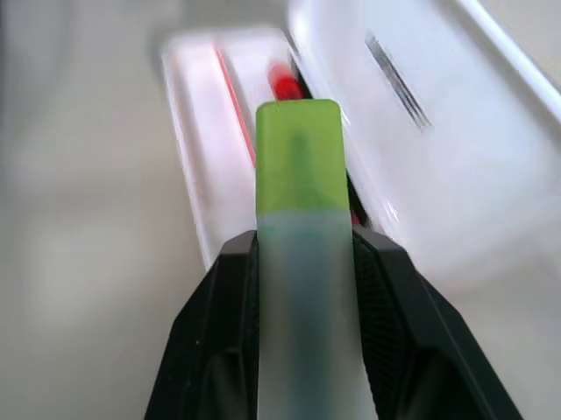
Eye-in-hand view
1. Please report the distance between the lens and the green marker at column 299, row 227. No need to be exact.
The camera is 9 cm from the green marker at column 299, row 227.
2. Which would the camera see as farther away: the spot at column 383, row 398 or the spot at column 335, row 185?
the spot at column 335, row 185
3. The spot at column 397, row 250 is it farther from camera than the spot at column 265, row 122? Yes or no?
no
4. The spot at column 325, row 142 — depth? No need to be exact.
Estimated at 10 cm.
5. Compute the depth of the spot at column 287, row 282 in camera coordinates. No need to be exact.
I'd estimate 8 cm.
6. I'm wondering how far the spot at column 397, row 250 is from the spot at column 325, row 142. No need to be exact.
Around 4 cm, point to point.
7. Depth of the spot at column 259, row 290 from the viewer? No need to be exact.
It's 8 cm away.
8. how far away is the spot at column 265, row 122 from the green marker at column 299, row 227
No need to be exact.
Roughly 3 cm in a straight line.
